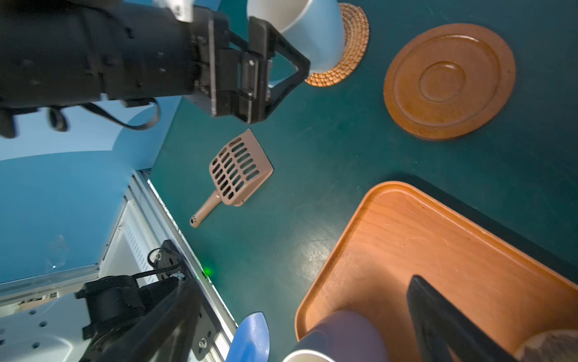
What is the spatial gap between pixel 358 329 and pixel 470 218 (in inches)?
5.62

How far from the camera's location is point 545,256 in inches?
6.73

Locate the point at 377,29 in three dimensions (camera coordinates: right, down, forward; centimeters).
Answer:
(11.0, -17.4, 25.1)

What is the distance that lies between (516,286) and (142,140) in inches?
25.16

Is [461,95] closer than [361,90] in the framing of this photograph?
Yes

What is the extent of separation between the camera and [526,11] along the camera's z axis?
179 millimetres

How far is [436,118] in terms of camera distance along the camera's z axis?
0.21 meters

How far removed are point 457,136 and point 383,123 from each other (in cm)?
7.1

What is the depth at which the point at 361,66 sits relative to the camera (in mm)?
260

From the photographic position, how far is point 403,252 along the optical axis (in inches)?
8.83

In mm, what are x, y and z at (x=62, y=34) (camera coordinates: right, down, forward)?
(-110, -67, 106)

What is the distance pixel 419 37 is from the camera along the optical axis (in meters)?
0.22

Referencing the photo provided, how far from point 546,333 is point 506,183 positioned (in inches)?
4.33

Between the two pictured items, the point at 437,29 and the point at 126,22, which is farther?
the point at 437,29

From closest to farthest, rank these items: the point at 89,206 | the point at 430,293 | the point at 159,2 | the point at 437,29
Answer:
the point at 430,293 < the point at 159,2 < the point at 437,29 < the point at 89,206

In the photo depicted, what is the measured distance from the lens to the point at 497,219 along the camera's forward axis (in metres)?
0.19

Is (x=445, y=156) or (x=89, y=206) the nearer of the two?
(x=445, y=156)

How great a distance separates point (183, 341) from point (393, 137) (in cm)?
24.0

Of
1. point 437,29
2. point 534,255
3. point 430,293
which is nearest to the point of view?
point 430,293

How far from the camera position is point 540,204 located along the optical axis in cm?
17.3

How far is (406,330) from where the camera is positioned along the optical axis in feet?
0.72

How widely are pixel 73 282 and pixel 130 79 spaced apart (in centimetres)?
68.9

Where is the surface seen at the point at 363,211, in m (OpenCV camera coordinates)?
(0.085, 0.032, 0.246)
